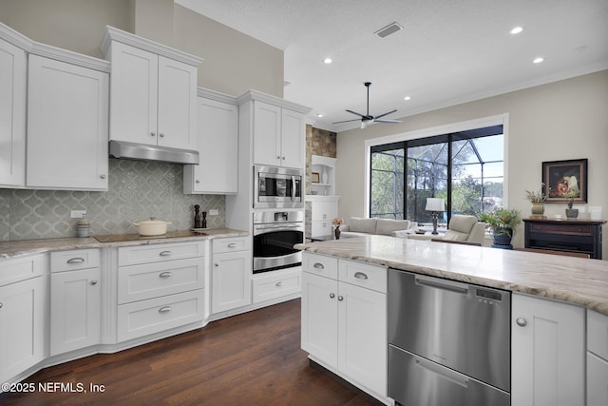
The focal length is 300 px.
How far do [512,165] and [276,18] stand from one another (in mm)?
4682

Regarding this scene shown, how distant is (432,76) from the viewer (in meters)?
4.96

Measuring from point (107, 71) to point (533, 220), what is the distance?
581cm

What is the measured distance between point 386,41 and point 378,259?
3305 mm

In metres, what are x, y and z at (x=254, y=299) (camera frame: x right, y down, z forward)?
(-0.55, 1.06, 3.27)

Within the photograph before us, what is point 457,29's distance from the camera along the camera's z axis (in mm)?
3596

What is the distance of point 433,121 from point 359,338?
5864mm

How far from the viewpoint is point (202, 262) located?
2844mm

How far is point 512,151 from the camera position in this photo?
5305 mm

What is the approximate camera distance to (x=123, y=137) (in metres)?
2.56

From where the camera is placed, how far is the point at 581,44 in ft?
12.9

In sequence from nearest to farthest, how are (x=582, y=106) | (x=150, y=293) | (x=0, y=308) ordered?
(x=0, y=308), (x=150, y=293), (x=582, y=106)

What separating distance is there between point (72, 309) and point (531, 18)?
5307mm

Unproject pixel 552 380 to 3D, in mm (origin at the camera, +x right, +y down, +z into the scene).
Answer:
(980, 701, 1173)

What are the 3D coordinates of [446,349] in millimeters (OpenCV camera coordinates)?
(708, 724, 1472)

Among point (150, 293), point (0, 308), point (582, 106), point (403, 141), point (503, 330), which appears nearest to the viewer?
point (503, 330)

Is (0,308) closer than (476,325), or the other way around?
(476,325)

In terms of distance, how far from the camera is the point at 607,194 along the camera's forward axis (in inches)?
171

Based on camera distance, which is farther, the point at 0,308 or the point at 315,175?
the point at 315,175

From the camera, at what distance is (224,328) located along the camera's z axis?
9.39ft

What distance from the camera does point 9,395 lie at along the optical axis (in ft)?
6.07

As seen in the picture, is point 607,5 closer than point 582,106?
Yes

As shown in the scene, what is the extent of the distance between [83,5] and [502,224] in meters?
6.29
